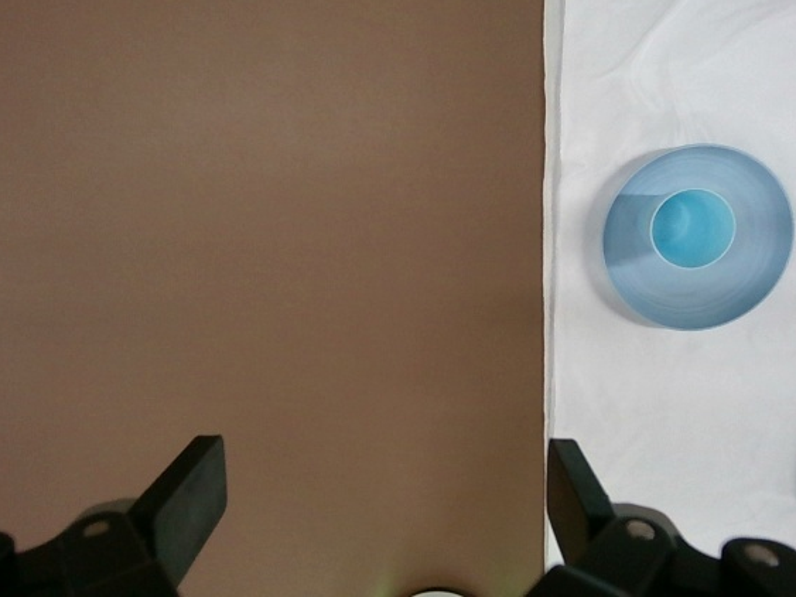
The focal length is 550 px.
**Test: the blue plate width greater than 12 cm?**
Yep.

